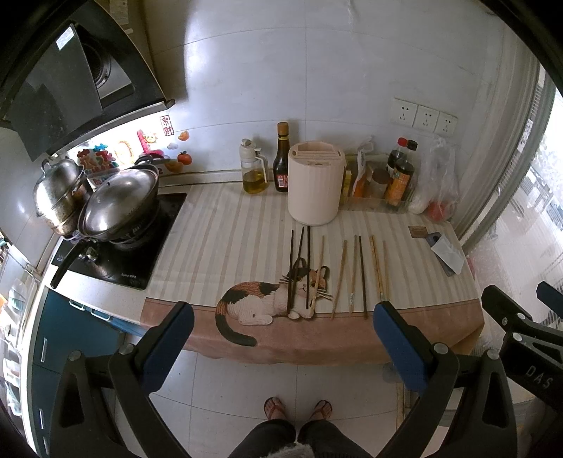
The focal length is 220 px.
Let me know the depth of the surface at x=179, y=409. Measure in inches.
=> 33.6 inches
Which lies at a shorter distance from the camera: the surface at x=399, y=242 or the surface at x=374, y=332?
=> the surface at x=374, y=332
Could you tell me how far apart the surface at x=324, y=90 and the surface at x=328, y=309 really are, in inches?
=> 23.1 inches
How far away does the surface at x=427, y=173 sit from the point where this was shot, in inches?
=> 20.6 inches
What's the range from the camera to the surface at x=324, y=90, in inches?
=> 19.5 inches
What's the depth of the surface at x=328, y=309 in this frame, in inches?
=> 18.7 inches
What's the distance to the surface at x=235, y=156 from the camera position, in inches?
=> 27.3 inches
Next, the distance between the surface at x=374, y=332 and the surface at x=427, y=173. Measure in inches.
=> 18.8 inches
